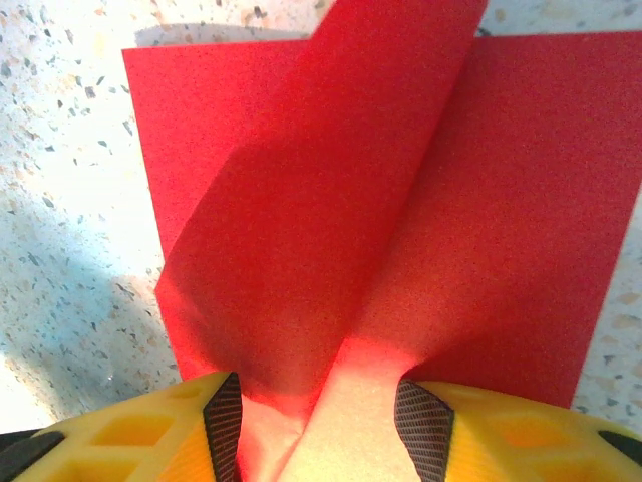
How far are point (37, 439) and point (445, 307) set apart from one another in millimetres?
73

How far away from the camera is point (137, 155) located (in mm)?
93

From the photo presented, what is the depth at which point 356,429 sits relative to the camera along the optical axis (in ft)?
0.323

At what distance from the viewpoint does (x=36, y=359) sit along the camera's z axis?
0.154 meters

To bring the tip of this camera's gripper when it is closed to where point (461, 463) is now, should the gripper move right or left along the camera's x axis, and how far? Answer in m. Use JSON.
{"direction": "right", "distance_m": 0.022}

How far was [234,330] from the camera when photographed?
0.308 ft

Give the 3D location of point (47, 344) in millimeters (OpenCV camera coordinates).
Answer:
(-103, 37, 146)

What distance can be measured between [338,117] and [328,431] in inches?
3.09

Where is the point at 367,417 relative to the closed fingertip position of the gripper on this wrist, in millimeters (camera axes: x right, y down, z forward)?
(10, 7, 2)

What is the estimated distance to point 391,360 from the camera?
85mm

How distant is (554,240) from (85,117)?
10.6 cm

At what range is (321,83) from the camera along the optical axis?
6.6 cm

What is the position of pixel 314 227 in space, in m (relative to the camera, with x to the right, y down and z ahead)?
(-0.002, -0.003, 0.077)

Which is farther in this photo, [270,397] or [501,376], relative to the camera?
[270,397]

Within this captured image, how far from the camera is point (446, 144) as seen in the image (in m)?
0.064

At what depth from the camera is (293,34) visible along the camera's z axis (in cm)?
6.9

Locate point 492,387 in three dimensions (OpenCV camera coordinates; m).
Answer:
(0.034, 0.029, 0.079)

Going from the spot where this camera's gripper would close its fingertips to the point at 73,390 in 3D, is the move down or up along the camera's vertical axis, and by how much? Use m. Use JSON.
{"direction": "down", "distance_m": 0.022}

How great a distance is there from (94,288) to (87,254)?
1.2 cm

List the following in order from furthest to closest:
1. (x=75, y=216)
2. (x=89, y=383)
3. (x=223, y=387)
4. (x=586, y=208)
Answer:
(x=89, y=383), (x=75, y=216), (x=223, y=387), (x=586, y=208)

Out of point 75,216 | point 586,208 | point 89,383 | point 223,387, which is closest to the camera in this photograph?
point 586,208

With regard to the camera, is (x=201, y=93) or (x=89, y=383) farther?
(x=89, y=383)

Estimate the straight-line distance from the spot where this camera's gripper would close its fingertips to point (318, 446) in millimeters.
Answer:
24

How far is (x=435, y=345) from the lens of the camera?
0.080m

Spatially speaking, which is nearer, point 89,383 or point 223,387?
point 223,387

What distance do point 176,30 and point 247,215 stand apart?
39 millimetres

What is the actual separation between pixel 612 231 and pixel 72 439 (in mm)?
91
